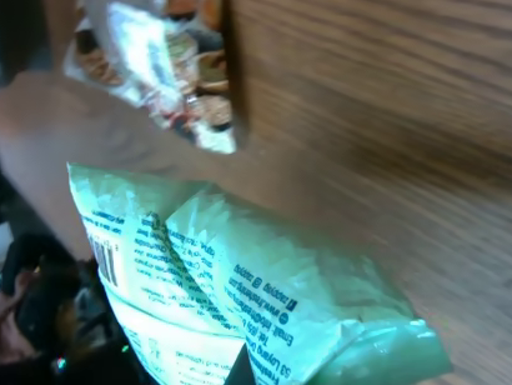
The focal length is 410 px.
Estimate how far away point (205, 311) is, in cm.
10.0
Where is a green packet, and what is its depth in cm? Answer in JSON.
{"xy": [224, 279], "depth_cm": 8.8}
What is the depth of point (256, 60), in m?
0.196
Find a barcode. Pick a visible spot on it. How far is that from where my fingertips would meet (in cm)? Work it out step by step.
Where the fingertips would meet: pixel (304, 364), depth ≈ 9.5 cm
Barcode: pixel (101, 248), depth ≈ 11.7 cm
Ahead = object depth - fingertip depth = 11.7 - 9.5 = 2.2 cm
Right of the fingertips ≈ -5.9 cm
Down from the fingertips ≈ -2.5 cm
Total distance = sqrt(ahead^2 + right^2 + down^2) = sqrt(2.2^2 + (-5.9)^2 + (-2.5)^2) = 6.8 cm
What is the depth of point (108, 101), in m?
0.329
